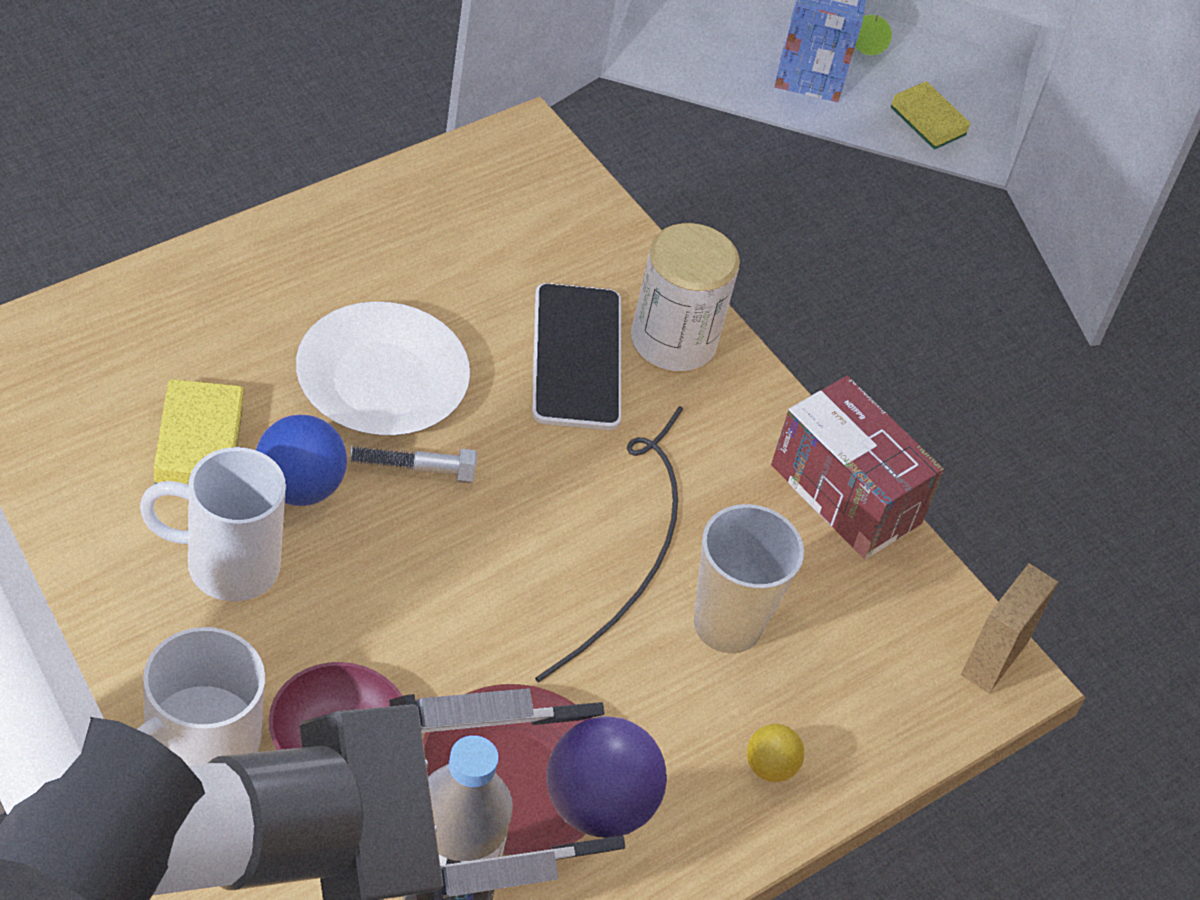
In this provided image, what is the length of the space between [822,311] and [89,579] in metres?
1.572

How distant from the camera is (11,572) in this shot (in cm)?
114.9

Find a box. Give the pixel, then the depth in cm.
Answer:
[1009, 628], 178.7 cm

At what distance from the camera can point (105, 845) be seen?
1.081 metres

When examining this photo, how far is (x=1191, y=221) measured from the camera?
3398 millimetres

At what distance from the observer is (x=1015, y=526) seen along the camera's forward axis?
9.861ft

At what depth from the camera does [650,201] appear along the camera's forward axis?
327.1 centimetres

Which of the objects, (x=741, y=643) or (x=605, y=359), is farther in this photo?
(x=605, y=359)

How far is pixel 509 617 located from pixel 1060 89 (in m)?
1.639

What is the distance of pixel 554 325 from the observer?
201.2 centimetres

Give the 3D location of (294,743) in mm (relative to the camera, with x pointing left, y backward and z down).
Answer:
(221, -1729, 212)

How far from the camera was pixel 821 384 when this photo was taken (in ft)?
10.195

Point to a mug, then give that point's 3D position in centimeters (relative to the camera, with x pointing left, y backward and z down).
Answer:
(223, 543), at (27.5, -174.9, 6.8)

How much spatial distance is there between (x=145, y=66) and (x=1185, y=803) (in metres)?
1.688

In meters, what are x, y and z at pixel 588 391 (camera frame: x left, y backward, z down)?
(0.009, -1.972, -0.048)

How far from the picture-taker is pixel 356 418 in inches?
75.41

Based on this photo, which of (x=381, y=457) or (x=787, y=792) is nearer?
(x=787, y=792)

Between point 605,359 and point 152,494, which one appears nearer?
point 152,494

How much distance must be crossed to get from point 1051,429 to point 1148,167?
360 millimetres
